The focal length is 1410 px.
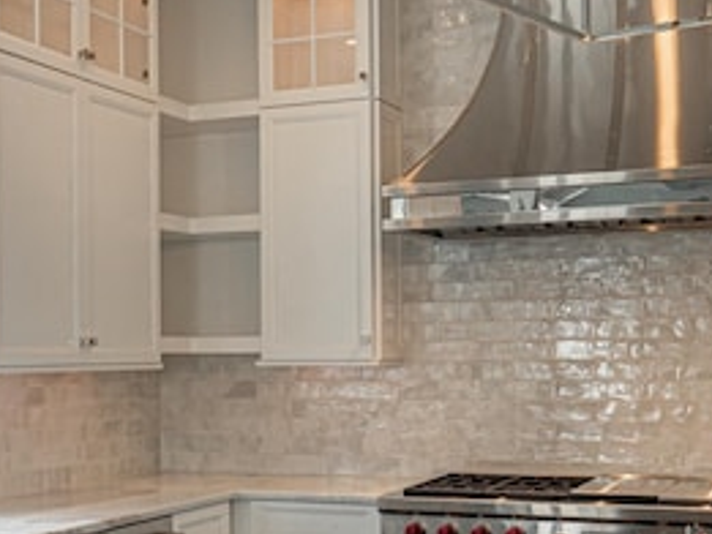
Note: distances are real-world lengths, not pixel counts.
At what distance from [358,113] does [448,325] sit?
85cm

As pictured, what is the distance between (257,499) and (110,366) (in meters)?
0.68

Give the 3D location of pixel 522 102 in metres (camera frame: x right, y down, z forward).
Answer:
(0.54, -0.54, 4.83)

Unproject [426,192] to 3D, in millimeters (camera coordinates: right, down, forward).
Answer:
(225, -241, 4684)

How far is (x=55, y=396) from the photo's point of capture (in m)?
4.95

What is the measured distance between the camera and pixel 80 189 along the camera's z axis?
179 inches

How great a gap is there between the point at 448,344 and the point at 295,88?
1096 millimetres

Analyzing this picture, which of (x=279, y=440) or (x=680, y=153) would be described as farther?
(x=279, y=440)

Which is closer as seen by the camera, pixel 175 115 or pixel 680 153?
pixel 680 153

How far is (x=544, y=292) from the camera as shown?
519 centimetres

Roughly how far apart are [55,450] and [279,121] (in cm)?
145

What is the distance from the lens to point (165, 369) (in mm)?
5680

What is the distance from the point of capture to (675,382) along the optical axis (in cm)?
499

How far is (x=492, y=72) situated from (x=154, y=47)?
3.91 feet

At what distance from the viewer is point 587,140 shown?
4648mm

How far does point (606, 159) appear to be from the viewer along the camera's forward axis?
15.0ft

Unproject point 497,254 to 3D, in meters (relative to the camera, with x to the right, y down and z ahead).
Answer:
(0.51, -0.04, 5.25)

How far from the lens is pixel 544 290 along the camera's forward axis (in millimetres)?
5193

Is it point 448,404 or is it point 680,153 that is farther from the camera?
point 448,404

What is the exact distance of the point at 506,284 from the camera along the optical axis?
524 cm

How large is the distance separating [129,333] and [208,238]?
836 millimetres
